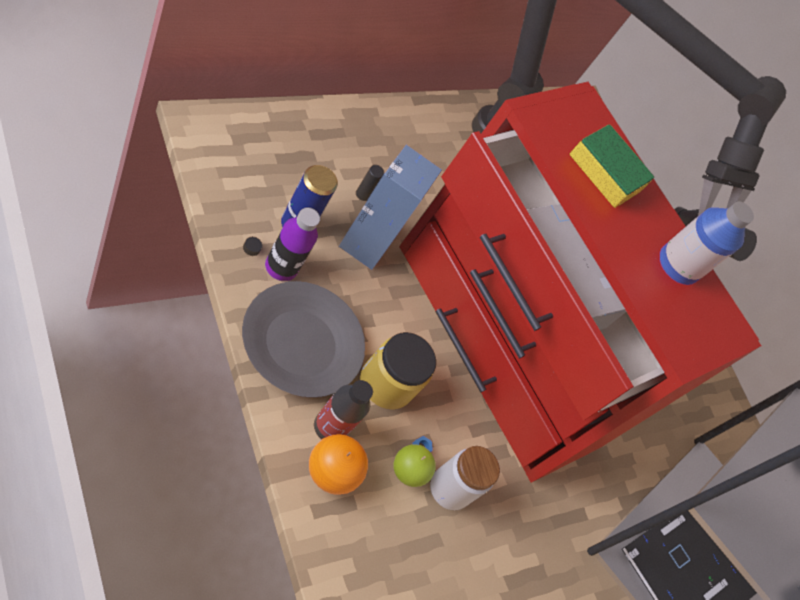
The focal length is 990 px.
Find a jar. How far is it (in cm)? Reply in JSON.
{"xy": [465, 477], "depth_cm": 135.2}
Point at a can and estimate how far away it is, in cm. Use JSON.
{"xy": [311, 192], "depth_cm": 145.2}
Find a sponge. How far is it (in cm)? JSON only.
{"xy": [612, 165], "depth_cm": 127.7}
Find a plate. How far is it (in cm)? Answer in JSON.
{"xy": [303, 339], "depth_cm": 147.3}
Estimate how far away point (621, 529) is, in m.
1.52
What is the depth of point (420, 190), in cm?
142.2
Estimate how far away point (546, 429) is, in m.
1.42
